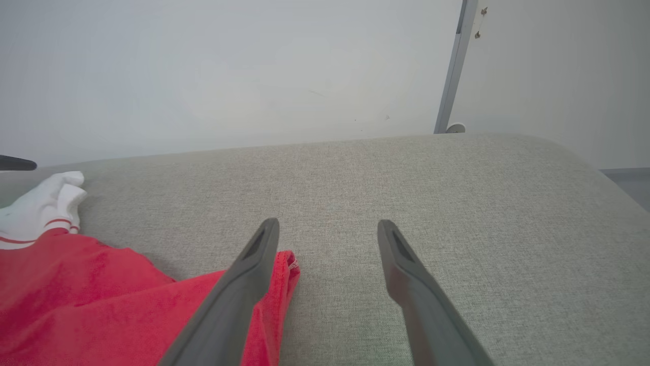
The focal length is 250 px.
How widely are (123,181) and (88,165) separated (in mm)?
121

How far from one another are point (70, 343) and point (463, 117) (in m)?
0.710

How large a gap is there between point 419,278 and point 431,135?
1.029 feet

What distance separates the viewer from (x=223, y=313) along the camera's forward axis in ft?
0.214

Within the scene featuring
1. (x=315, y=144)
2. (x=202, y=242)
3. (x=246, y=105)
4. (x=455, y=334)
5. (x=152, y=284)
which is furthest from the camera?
(x=246, y=105)

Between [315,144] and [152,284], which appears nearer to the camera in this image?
[152,284]

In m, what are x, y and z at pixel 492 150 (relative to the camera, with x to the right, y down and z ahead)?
(0.216, -0.042, 0.318)

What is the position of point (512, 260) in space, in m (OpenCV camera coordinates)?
(0.148, 0.060, 0.194)

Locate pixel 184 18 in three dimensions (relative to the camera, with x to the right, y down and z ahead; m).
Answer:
(-0.223, -0.262, 0.391)

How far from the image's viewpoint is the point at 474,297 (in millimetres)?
175

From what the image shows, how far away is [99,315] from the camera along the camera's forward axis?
153mm

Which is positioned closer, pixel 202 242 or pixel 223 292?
pixel 223 292

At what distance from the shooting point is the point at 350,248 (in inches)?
8.27

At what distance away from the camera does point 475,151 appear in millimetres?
316

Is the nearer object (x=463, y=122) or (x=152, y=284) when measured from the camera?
(x=152, y=284)

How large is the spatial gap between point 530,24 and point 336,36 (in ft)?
1.290

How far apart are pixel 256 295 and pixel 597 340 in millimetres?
217

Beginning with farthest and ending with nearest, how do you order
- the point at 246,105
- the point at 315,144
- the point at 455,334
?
the point at 246,105, the point at 315,144, the point at 455,334

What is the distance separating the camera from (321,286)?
187mm

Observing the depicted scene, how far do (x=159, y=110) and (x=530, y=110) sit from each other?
825mm

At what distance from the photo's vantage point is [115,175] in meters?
0.335

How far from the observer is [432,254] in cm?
20.2

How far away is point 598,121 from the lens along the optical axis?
23.87 inches
